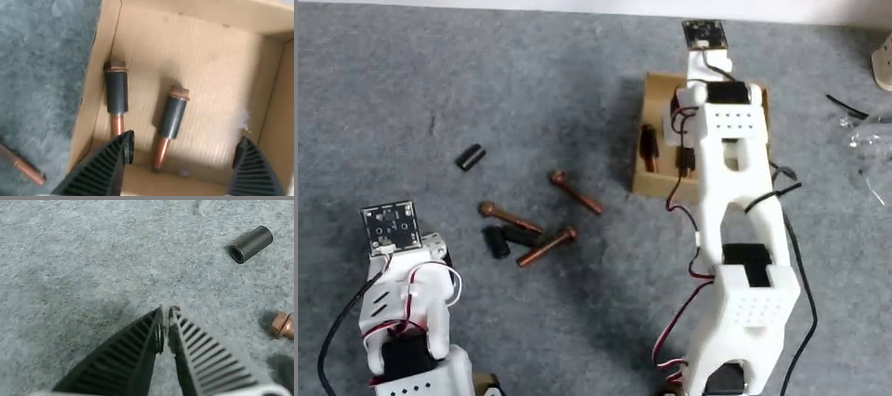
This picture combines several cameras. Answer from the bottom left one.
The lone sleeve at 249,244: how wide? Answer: 2.0 centimeters
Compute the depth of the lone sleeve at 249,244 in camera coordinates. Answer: 22.9 centimeters
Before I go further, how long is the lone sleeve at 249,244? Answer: 3.8 centimeters
